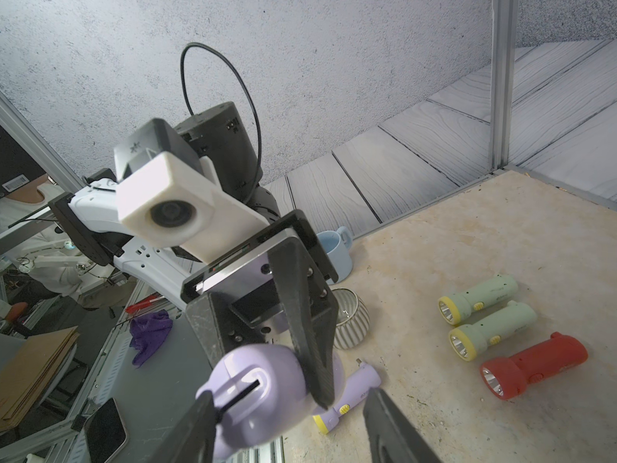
if the hand moves 40 centimeters straight ahead, does it still fall short of the red flashlight at (553, 355)
Yes or no? Answer: No.
how far left-right is the red flashlight at (553, 355) relative to the hand
No need to be exact. Answer: Right by 33 centimeters.
